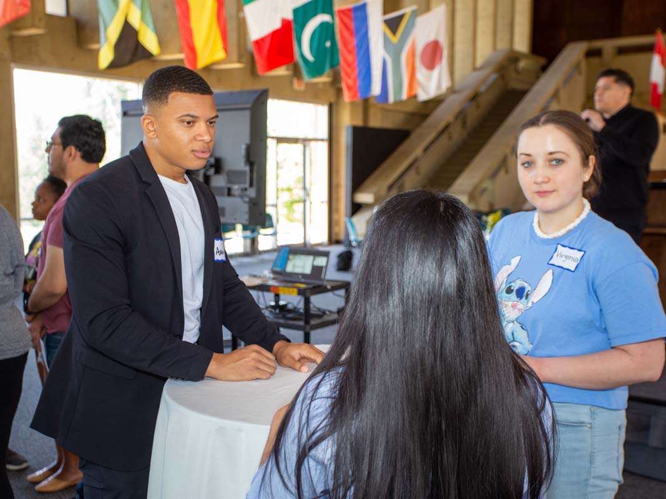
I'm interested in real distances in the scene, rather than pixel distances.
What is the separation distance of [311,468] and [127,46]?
697 centimetres

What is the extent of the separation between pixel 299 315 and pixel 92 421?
289 cm

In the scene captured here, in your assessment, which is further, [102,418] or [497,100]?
[497,100]

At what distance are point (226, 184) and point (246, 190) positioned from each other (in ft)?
0.37

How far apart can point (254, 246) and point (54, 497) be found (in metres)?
8.47

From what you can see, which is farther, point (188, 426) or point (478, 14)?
point (478, 14)

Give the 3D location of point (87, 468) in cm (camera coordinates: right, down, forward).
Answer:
(-62, 56, 161)

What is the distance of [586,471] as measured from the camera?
1504 millimetres

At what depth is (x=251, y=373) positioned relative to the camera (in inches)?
62.0

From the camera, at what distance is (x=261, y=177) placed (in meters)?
3.47

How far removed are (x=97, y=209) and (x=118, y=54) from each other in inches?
238

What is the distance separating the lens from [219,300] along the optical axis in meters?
1.84

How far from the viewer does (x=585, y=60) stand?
13.5 meters

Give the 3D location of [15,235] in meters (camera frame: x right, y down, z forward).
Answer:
(-1.07, -0.05, 2.14)

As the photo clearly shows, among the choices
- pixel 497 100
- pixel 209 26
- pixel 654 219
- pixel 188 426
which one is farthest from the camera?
pixel 497 100

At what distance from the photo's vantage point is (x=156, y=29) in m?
8.63

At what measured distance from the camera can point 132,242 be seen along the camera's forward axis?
156 cm

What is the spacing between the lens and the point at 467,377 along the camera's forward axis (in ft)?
2.80

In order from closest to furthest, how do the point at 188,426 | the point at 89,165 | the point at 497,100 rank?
the point at 188,426 → the point at 89,165 → the point at 497,100

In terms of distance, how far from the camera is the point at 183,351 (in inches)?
59.3

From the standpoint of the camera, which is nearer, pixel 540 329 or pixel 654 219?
pixel 540 329

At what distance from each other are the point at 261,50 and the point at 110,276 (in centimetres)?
568

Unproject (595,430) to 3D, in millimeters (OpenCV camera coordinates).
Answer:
(625, 433, 1506)
